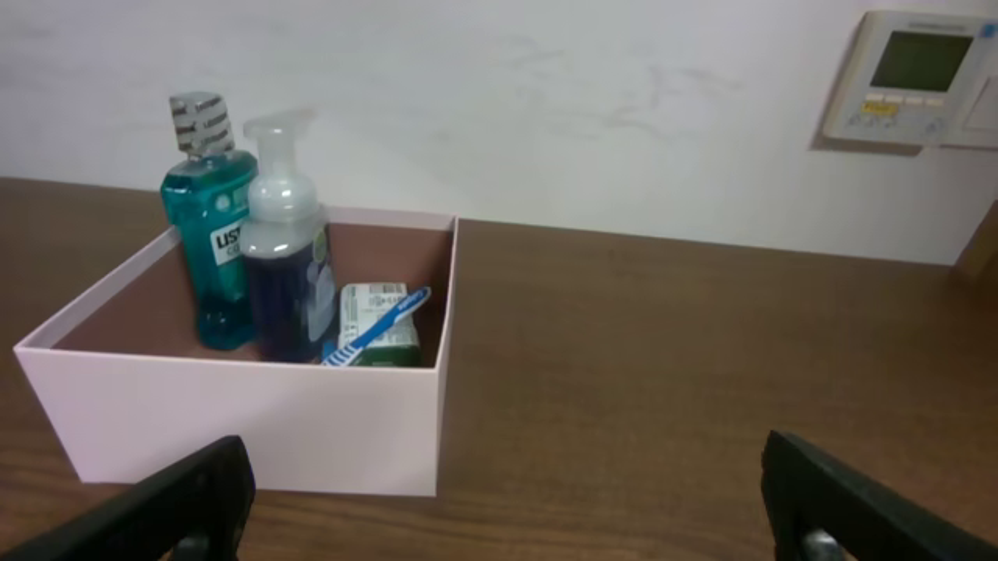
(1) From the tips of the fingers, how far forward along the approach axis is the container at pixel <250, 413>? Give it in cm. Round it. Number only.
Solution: 12
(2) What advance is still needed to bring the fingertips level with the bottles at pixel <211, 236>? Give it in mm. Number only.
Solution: 238
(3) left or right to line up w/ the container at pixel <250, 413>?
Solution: left
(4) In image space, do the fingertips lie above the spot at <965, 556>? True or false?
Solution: true
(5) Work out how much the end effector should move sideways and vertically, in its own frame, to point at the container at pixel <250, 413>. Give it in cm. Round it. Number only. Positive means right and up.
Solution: (-12, -9)
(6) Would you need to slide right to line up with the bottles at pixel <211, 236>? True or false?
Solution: false
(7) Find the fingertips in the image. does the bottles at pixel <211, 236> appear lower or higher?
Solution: higher
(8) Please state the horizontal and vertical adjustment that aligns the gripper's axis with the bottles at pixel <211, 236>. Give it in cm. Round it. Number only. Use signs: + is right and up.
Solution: (-19, -4)
